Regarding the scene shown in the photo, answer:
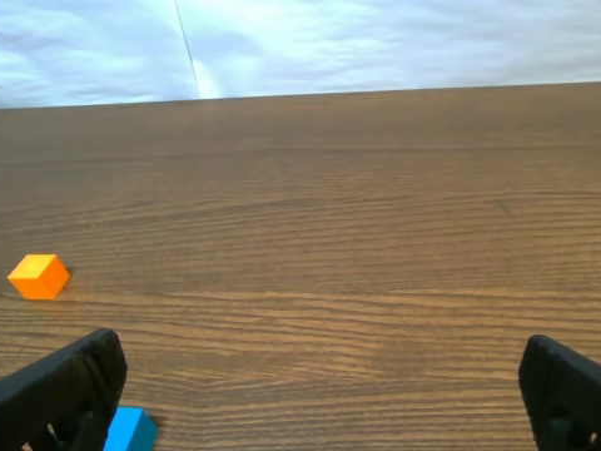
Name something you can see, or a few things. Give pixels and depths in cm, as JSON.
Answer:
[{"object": "table", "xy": [425, 226], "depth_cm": 36.4}, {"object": "orange cube", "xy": [40, 276], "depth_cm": 33.2}, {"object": "blue cube", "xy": [128, 430], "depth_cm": 22.1}]

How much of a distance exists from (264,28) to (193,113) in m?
0.155

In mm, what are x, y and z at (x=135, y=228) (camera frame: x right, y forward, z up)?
(-159, 407, -3)

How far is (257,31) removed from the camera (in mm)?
567

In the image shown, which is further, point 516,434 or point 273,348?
point 273,348

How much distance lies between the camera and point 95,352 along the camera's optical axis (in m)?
0.090

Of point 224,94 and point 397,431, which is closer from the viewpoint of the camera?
point 397,431

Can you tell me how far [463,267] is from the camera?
0.320 m

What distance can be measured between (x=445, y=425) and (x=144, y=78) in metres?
0.612

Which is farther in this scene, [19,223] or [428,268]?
[19,223]

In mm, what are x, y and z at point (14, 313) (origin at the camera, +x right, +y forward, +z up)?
(-227, 335, -70)

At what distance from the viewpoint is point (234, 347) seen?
28.6 cm

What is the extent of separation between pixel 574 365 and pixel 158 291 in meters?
0.311

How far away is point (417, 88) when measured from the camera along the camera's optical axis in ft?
1.949

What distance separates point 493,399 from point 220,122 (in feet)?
1.547

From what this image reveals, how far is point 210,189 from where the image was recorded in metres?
0.446

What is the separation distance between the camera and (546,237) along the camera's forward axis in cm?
33.6

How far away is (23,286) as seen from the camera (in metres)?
0.337
